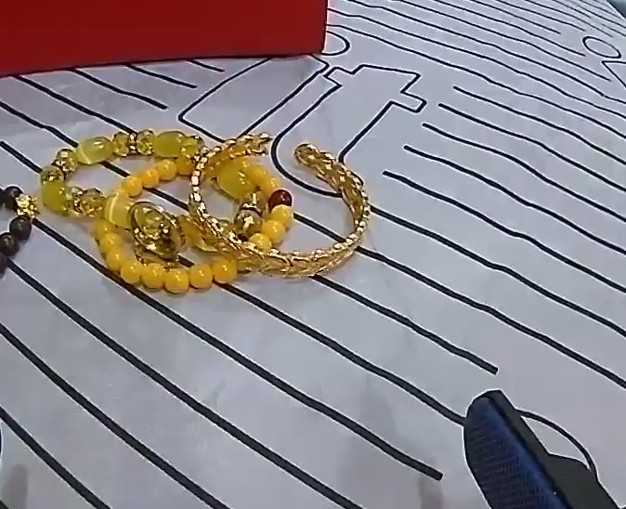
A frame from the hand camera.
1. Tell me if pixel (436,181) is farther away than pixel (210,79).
no
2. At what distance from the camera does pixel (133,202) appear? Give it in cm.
19.1 centimetres
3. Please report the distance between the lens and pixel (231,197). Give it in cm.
19.8 centimetres
